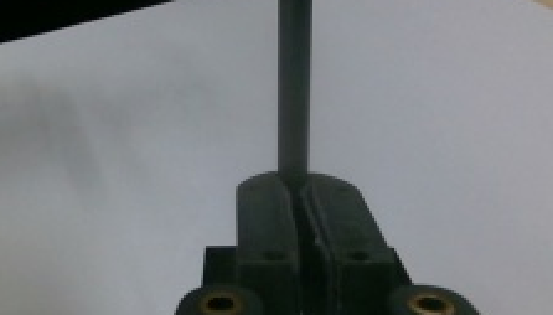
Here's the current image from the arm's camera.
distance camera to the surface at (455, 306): 7.2 centimetres.
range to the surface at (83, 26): 54.3 centimetres.
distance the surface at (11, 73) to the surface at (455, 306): 49.6 centimetres.
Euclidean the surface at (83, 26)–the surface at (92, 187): 26.5 centimetres.
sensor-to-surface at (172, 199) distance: 32.6 centimetres.
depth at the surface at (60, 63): 48.5 centimetres.
